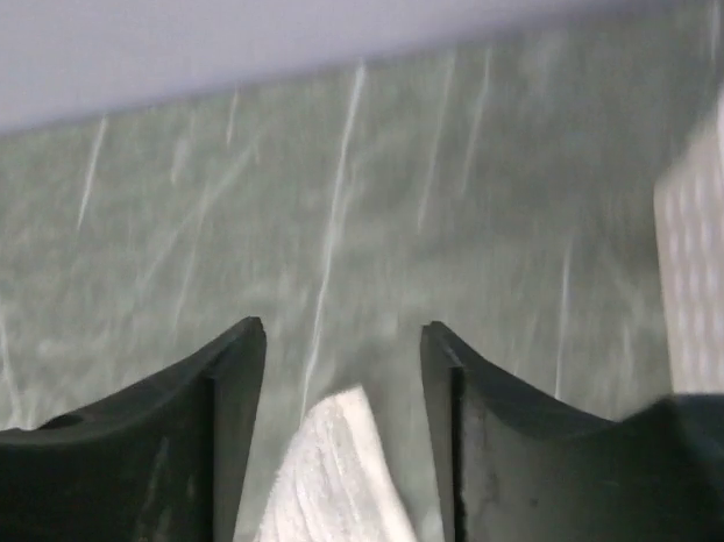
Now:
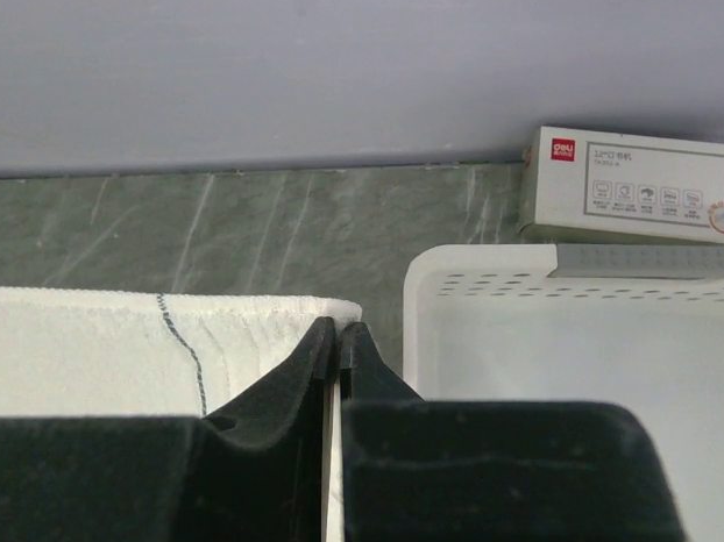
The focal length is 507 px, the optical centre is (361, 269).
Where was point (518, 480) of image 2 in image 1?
on the gripper
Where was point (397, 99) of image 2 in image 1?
out of view
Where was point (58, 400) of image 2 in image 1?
hidden
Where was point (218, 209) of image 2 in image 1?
[375, 107]
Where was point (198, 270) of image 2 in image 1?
[361, 184]
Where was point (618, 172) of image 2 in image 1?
out of view
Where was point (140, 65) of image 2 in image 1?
out of view
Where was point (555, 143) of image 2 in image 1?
out of view
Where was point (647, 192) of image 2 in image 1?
out of view
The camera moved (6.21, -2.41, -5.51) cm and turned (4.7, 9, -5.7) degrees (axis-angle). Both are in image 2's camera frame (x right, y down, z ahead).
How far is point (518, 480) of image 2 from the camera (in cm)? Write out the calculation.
Match in image 1: it moves with the camera, so can't triangulate
Depth ≈ 3.1 cm
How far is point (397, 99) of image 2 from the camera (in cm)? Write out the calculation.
Match in image 1: out of view, so can't triangulate
Depth ≈ 24.5 cm
